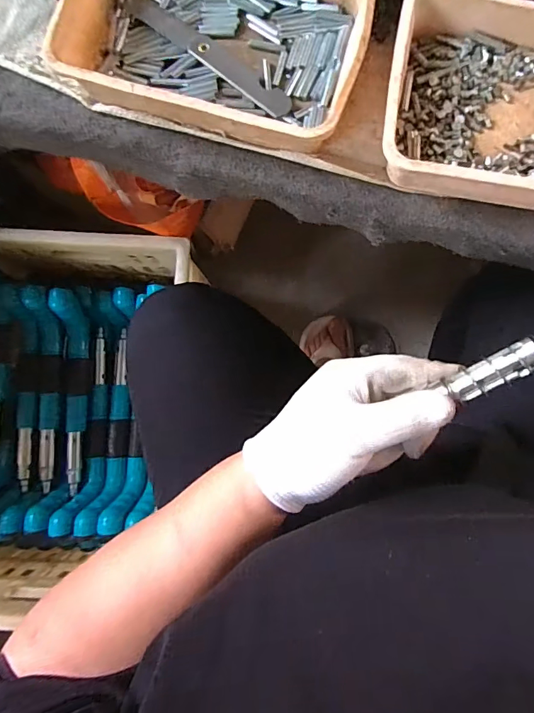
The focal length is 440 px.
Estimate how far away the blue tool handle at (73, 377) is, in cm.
68.8
